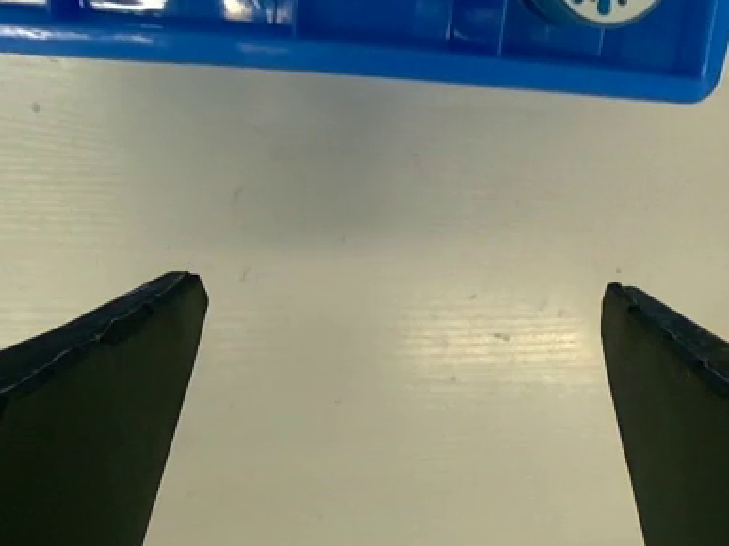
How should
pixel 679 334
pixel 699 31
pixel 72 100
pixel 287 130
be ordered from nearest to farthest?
pixel 679 334, pixel 699 31, pixel 72 100, pixel 287 130

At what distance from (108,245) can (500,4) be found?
20.2 centimetres

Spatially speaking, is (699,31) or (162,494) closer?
(699,31)

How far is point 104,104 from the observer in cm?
32.1

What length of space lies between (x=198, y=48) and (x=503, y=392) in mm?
263

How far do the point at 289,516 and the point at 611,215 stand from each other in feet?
0.787

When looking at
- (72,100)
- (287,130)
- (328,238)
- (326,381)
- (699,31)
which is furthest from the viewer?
(326,381)

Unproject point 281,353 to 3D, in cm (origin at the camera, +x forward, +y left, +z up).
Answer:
(38.0, 4.1, -3.9)

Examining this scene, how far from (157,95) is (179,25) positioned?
1.27 inches

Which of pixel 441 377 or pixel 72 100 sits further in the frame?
pixel 441 377

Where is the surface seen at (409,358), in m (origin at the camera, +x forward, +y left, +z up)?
(0.399, -0.025, -0.045)

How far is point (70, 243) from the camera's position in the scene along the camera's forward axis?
13.33 inches

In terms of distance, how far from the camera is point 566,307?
0.411 m

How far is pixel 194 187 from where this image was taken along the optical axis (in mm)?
342

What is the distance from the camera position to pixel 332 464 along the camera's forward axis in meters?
0.411

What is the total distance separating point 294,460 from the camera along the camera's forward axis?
0.404 meters

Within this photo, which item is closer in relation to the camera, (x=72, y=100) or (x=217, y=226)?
(x=72, y=100)

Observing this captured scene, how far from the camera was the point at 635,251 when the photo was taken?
0.408 metres

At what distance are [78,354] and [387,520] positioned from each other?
35.6 cm

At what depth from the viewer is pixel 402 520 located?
43.5cm

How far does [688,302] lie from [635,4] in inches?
8.36

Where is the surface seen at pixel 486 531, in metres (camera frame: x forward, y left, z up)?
(0.453, -0.074, -0.155)

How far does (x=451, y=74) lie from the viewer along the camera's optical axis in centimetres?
26.5
